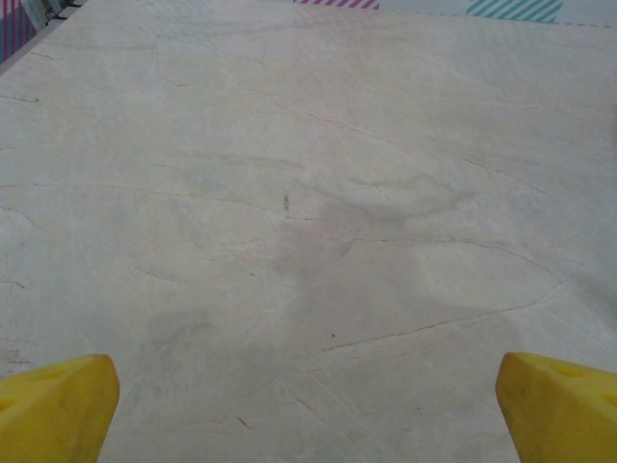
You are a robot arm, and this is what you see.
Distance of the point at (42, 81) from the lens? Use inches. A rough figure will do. Roughly 11 inches from the viewpoint.
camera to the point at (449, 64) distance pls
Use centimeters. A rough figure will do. Estimated at 30 centimeters.
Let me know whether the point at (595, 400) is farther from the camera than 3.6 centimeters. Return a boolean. True
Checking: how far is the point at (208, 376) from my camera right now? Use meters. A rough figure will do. Somewhere near 0.15 meters.
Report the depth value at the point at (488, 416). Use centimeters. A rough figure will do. The camera is 14 centimeters from the point at (488, 416).
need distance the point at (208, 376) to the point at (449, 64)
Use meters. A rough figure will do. 0.29 meters
